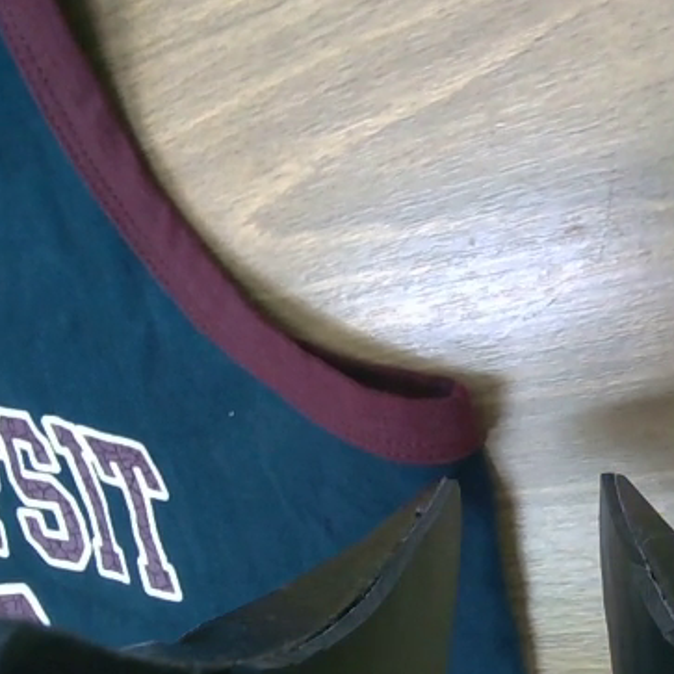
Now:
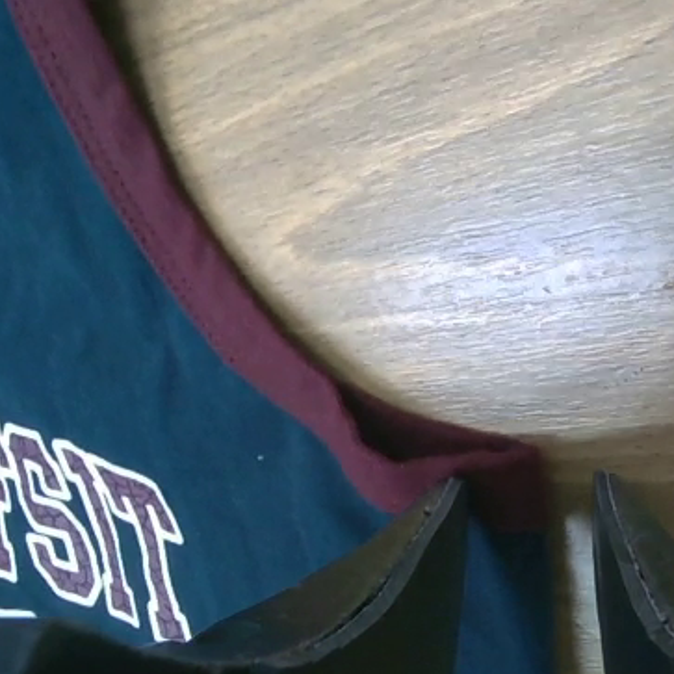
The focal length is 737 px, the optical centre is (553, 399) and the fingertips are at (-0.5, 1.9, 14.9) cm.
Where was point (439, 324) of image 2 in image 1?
[385, 279]
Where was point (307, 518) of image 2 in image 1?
[277, 464]
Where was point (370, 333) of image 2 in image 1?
[328, 292]
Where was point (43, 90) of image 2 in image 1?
[31, 100]
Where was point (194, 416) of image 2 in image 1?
[174, 381]
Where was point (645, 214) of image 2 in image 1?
[545, 175]
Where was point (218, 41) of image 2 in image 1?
[182, 54]
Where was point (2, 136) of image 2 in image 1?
out of view
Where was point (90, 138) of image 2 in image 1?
[73, 142]
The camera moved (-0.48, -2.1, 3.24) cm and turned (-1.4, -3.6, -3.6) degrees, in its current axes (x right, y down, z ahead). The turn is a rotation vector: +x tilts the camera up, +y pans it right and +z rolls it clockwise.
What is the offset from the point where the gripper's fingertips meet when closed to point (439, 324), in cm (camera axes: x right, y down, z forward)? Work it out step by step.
Match in image 1: (385, 279)
Lens distortion: small
With the camera's turn undone = (385, 279) rotated by (1.4, 3.6, 3.6) degrees = (441, 253)
Shift in y = 253 - 324 = -71 px
Pixels from centre = 253 - 399 = -146 px
Depth = (focal length * move down - pixels from centre * move ahead) / shift = (737 * (-2.1) - (-146) * 3.24) / (-71) = (-1547.7 - (-473.04)) / (-71) = -1074.66 / (-71) = 15.1 cm
Right of the camera = (x - centre x) * depth / focal length = (439 - 553) * 15.1 / 737 = -2.3 cm
Down from the camera = (y - centre y) * depth / focal length = (324 - 399) * 15.1 / 737 = -1.5 cm
From the fingertips = (right, down, depth) - fingertips = (-2.3, -1.5, 15.1) - (-0.5, 1.9, 14.9) = (-1.8, -3.4, 0.2) cm
Between the fingers? no
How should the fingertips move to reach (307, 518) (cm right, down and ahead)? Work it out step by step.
Match in image 1: (277, 464)
Lens distortion: small
With the camera's turn undone = (277, 464) rotated by (1.4, 3.6, 3.6) degrees = (326, 429)
Shift in y = 429 - 518 = -89 px
Pixels from centre = 429 - 399 = 30 px
Depth = (focal length * move down - pixels from centre * move ahead) / shift = (737 * (-2.1) - 30 * 3.24) / (-89) = (-1547.7 - 97.2) / (-89) = -1644.9 / (-89) = 18.5 cm
Right of the camera = (x - centre x) * depth / focal length = (307 - 553) * 18.5 / 737 = -6.2 cm
Down from the camera = (y - centre y) * depth / focal length = (518 - 399) * 18.5 / 737 = 3.0 cm
From the fingertips = (right, down, depth) - fingertips = (-6.2, 3.0, 18.5) - (-0.5, 1.9, 14.9) = (-5.7, 1.1, 3.6) cm
Between the fingers? no
